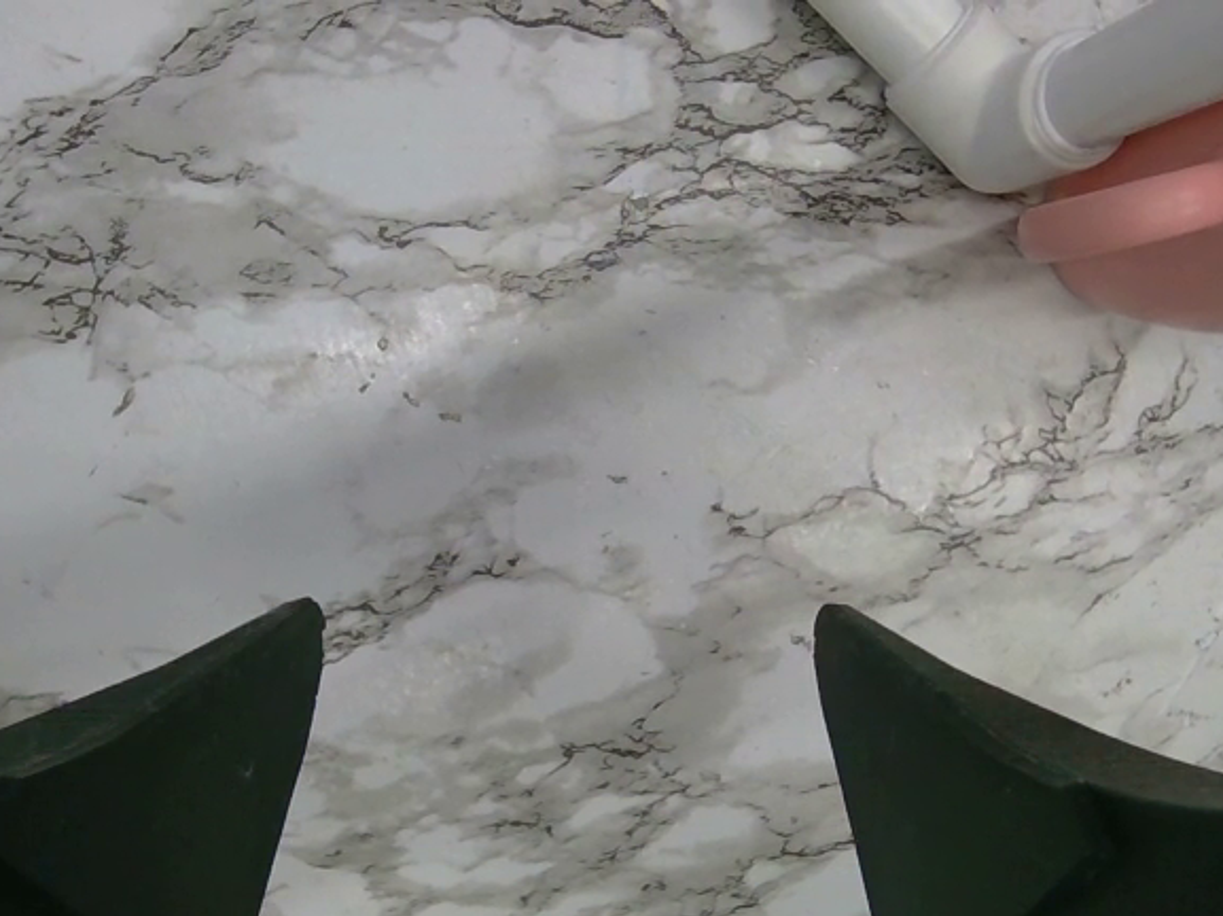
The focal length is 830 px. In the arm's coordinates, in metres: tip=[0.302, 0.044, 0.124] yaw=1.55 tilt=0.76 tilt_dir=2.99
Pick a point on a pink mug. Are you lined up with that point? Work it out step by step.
Pink mug: pixel (1160, 234)
Where the gripper would land, going straight down: (536, 538)
Gap right in the image ≈ 0.128 m
Gap up in the image ≈ 0.076 m
Image right, in the arm's axes = (cos(yaw), sin(yaw)) = (cos(1.55), sin(1.55)) = (0.021, 1.000)
Image up, in the arm's axes = (-sin(yaw), cos(yaw)) = (-1.000, 0.021)
Move = gap right × image right + gap up × image up = 0.128 × (0.021, 1.000) + 0.076 × (-1.000, 0.021) = (-0.073, 0.130) m
Goal = tip + move = (0.302, 0.044) + (-0.073, 0.130) = (0.229, 0.174) m
Length of the move = √((-0.073)² + 0.130²) = 0.149 m
Lined up (within 0.02 m)? 0.149 ≥ 0.02, so no
